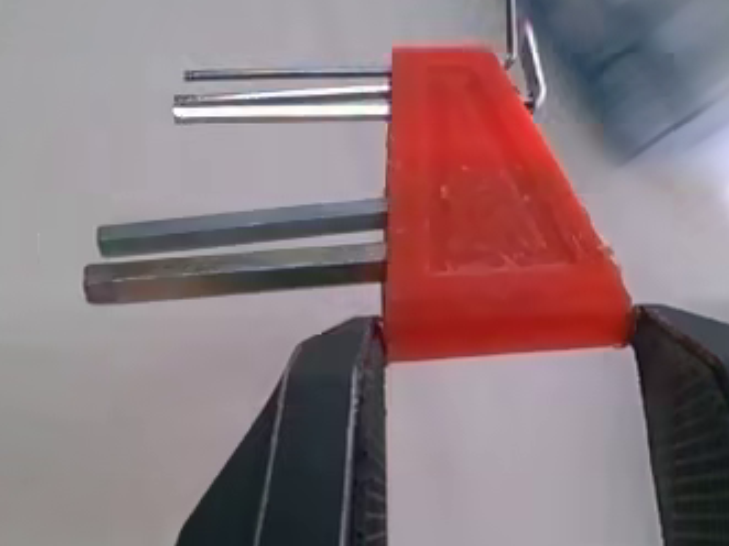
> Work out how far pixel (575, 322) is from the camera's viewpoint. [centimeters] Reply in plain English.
Along the camera's viewing axis, pixel (575, 322) is 9.5 cm out.
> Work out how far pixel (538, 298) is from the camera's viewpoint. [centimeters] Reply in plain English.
Along the camera's viewing axis, pixel (538, 298) is 9.5 cm out.
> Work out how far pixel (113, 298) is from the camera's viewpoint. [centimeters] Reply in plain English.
Along the camera's viewing axis, pixel (113, 298) is 9.6 cm out.
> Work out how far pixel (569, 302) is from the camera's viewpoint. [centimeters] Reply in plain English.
Along the camera's viewing axis, pixel (569, 302) is 9.5 cm out.
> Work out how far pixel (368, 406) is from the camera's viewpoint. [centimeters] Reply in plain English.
Along the camera's viewing axis, pixel (368, 406) is 7.7 cm out.
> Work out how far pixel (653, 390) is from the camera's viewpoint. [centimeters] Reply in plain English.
Along the camera's viewing axis, pixel (653, 390) is 9.1 cm out.
